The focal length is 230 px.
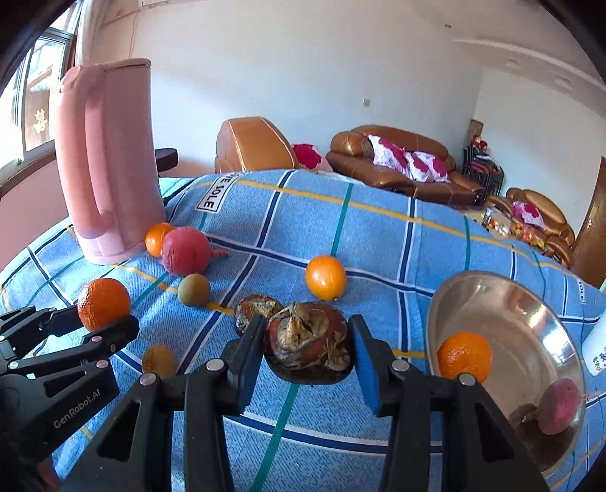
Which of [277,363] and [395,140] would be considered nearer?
[277,363]

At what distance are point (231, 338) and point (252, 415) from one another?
63mm

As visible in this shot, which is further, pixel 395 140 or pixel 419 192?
pixel 395 140

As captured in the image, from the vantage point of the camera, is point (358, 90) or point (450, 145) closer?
point (358, 90)

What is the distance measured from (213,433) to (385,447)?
118mm

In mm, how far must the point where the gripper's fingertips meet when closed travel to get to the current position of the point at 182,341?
101

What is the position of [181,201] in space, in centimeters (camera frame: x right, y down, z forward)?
(-17.8, -8.5, 29.2)

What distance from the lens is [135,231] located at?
0.21 m

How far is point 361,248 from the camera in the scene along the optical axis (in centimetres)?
24.1

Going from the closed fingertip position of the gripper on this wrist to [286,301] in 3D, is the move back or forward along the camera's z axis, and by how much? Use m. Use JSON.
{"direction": "forward", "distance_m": 0.071}

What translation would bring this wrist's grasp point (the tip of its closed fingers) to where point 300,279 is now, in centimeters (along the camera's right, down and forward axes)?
(-0.6, -1.9, 9.5)

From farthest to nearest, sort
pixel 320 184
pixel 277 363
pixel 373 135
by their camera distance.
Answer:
pixel 373 135 > pixel 320 184 > pixel 277 363

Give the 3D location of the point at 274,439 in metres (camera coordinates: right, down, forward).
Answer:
(-0.019, 0.107, 0.107)

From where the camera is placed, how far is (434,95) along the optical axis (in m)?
2.38

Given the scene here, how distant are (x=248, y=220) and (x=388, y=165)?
2132 mm

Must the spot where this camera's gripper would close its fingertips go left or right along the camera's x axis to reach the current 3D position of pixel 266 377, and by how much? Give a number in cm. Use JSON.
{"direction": "left", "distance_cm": 2.7}

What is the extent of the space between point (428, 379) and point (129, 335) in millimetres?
173

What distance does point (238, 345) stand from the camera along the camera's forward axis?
0.299 ft

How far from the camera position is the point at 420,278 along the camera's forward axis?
227 millimetres

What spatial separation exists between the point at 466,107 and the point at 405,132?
190.6 cm

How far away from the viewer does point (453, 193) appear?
2224mm

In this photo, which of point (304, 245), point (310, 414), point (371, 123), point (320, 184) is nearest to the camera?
point (310, 414)

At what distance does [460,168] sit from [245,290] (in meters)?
4.40

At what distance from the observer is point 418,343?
0.17m

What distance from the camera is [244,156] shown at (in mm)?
988

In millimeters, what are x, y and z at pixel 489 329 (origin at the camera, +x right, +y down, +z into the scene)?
(199, 74, 185)

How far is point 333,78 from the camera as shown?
190.8 cm
